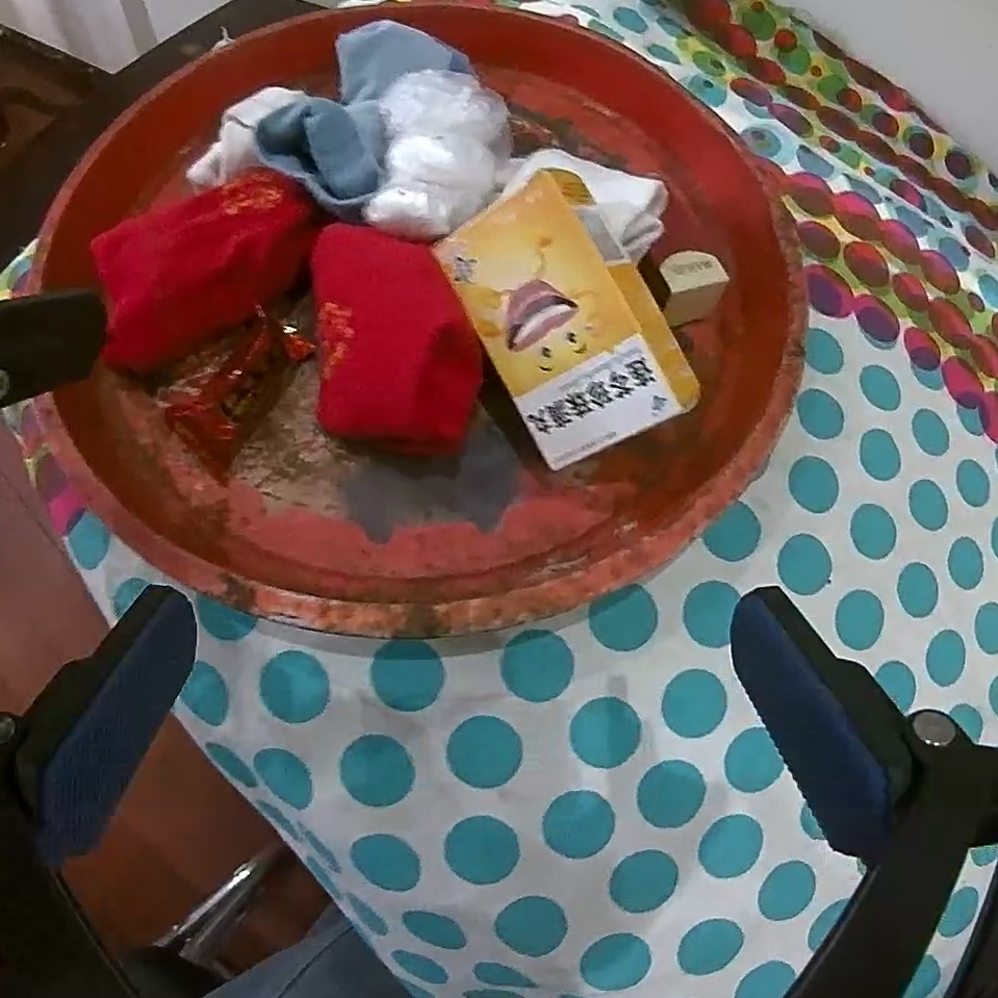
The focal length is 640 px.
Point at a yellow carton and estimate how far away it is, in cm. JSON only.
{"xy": [579, 341], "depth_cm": 19.6}
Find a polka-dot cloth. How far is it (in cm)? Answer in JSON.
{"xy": [561, 820], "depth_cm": 17.7}
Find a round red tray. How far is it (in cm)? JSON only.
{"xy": [324, 534], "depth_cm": 21.8}
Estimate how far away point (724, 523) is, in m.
0.224
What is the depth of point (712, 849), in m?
0.170
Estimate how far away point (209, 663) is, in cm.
19.7
